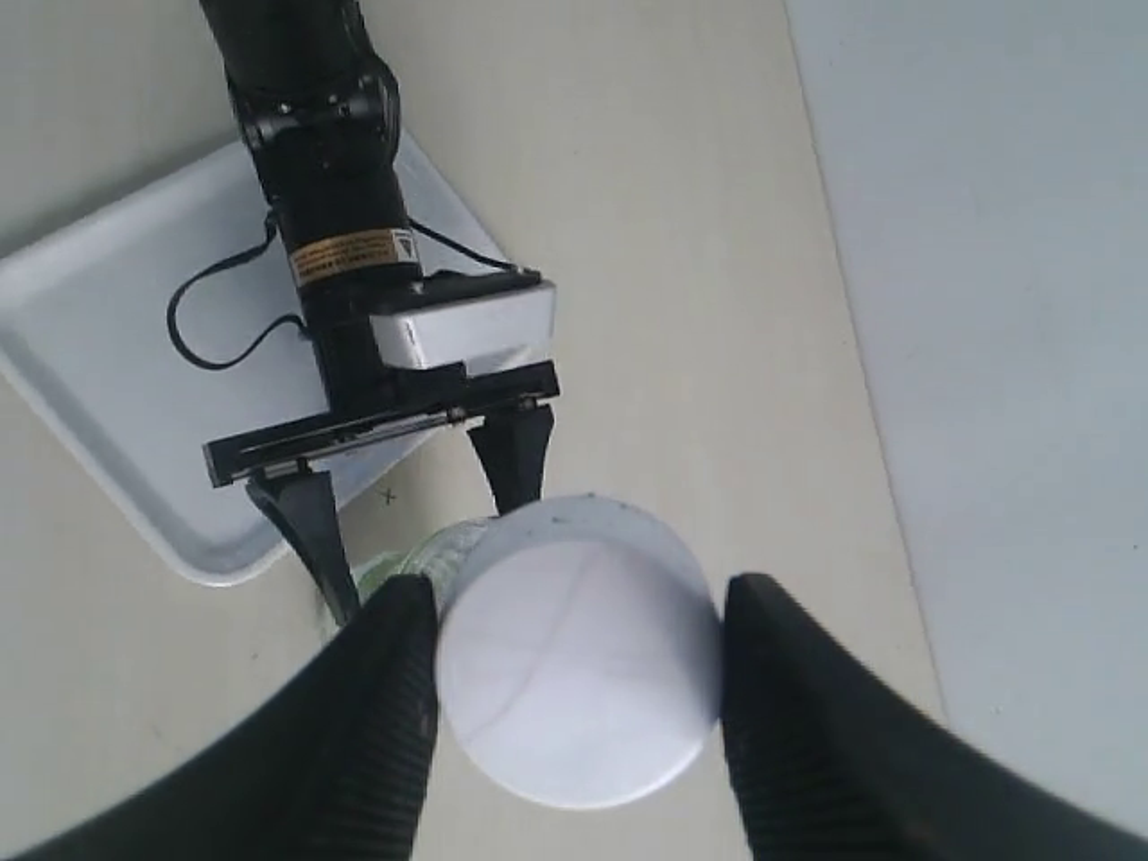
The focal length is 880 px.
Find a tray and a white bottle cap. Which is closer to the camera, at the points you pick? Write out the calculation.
Tray: at (110, 359), depth ≈ 45.0 cm
White bottle cap: at (580, 648), depth ≈ 10.2 cm
Compare the depths: 10.2 < 45.0
Closer: white bottle cap
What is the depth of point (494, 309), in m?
0.291
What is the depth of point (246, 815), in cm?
6.7
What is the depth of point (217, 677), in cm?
43.4
